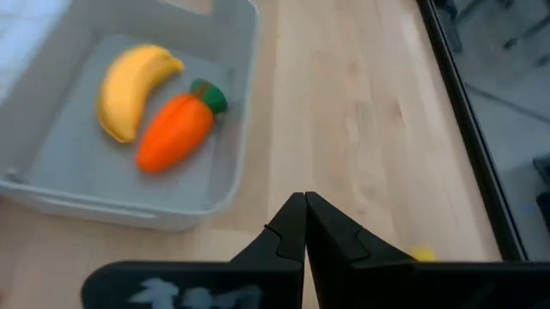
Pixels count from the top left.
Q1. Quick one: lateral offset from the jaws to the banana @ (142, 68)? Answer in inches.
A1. left: 4.7 inches

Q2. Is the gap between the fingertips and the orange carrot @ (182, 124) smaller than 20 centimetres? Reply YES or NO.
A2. YES

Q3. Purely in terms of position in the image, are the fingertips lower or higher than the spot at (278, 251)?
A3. higher

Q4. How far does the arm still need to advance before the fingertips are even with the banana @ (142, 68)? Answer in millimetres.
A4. roughly 140 millimetres

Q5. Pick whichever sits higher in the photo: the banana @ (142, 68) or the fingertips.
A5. the banana @ (142, 68)

